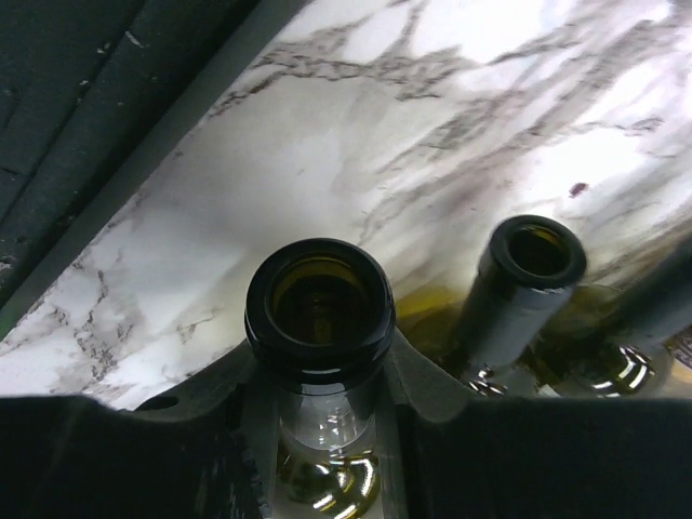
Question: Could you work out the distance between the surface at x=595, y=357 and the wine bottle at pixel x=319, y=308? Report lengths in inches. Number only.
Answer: 7.1

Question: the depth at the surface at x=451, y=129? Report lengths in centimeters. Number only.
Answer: 12.9

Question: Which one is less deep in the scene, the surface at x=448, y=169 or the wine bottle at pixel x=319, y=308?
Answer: wine bottle at pixel x=319, y=308

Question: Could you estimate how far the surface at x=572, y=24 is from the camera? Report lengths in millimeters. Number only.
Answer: 108

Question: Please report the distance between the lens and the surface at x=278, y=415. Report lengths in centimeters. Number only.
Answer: 10.5

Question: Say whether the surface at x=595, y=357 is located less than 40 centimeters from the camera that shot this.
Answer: Yep

